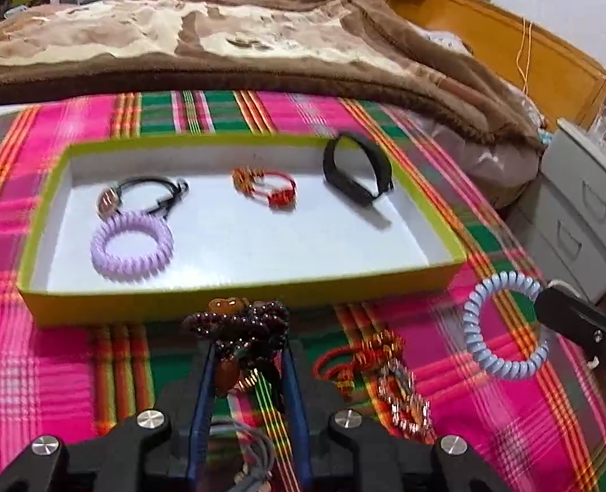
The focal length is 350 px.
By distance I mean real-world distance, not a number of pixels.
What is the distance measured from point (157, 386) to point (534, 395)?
25.6 centimetres

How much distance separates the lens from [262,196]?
0.272 m

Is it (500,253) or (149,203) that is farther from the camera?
(500,253)

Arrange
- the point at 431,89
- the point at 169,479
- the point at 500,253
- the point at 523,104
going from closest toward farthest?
1. the point at 169,479
2. the point at 500,253
3. the point at 431,89
4. the point at 523,104

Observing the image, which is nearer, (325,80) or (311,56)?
(325,80)

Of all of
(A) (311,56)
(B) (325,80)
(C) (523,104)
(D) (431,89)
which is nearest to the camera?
(B) (325,80)

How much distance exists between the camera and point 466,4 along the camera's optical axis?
1.268 meters

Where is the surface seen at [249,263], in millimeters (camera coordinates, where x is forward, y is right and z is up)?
(222, -34, -11)

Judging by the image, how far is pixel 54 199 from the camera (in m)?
0.196

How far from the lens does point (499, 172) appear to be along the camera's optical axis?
749mm

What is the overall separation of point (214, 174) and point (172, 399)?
0.222 metres

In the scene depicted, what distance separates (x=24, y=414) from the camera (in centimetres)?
11.8

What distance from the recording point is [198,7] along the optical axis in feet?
4.035

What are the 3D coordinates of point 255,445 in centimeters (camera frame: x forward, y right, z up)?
(14.5, -1.9, -9.4)

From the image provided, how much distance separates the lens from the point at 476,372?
0.208m

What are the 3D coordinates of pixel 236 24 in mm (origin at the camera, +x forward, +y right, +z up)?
(1023, -197, 766)

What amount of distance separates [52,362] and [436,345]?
231 mm

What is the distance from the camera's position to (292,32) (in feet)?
3.482

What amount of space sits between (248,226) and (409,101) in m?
0.523

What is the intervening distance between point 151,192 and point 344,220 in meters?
0.151

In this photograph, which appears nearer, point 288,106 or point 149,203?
point 149,203

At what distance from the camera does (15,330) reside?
0.476 feet
